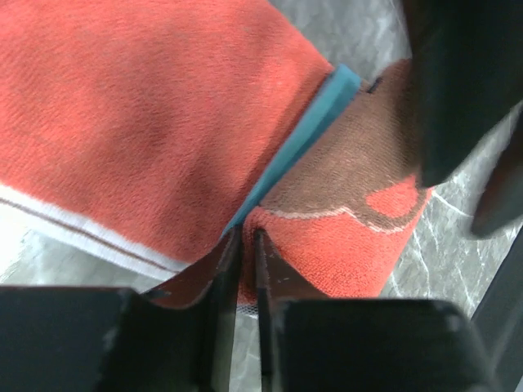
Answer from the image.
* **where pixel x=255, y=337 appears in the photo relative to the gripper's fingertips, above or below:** below
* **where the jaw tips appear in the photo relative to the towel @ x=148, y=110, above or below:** below
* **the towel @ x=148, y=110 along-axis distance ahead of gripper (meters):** 0.032
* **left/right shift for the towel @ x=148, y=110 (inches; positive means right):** -1.6
